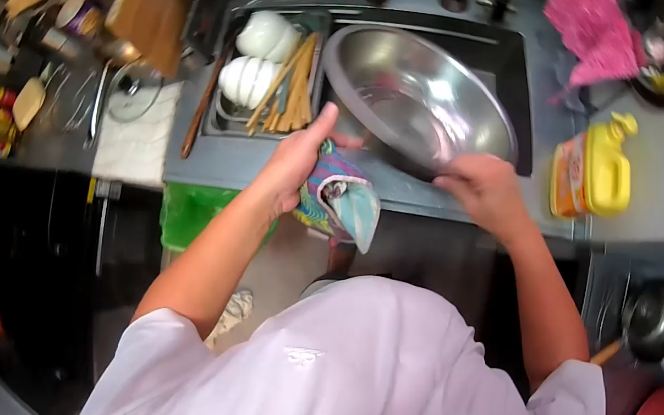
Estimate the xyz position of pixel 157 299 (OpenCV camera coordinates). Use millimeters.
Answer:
(-203, 108, 350)

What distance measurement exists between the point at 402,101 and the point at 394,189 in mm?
167

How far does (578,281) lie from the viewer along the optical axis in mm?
590

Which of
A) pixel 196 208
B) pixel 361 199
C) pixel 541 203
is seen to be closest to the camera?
pixel 361 199

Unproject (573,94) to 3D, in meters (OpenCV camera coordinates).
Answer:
(0.460, -0.212, 0.491)

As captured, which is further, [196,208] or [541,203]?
[196,208]

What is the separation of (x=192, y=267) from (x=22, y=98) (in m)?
1.03

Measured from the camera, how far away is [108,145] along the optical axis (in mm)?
708

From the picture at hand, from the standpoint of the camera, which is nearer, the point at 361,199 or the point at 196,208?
the point at 361,199

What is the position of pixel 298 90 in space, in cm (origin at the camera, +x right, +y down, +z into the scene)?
(-6.7, -24.3, 67.2)

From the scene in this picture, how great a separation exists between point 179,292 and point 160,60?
48.9 cm

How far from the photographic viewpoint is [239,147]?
2.218 feet

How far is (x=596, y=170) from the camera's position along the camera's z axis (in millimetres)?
412

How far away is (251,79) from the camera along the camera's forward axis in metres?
0.65

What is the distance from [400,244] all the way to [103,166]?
3.577ft

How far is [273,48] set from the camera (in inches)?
27.38

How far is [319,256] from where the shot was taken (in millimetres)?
1461

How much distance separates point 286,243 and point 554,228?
112.5 centimetres

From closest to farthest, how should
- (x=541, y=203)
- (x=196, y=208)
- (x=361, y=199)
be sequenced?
(x=361, y=199) < (x=541, y=203) < (x=196, y=208)

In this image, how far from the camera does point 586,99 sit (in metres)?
0.56

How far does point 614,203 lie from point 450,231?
1.00 m

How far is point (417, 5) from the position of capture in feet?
2.24
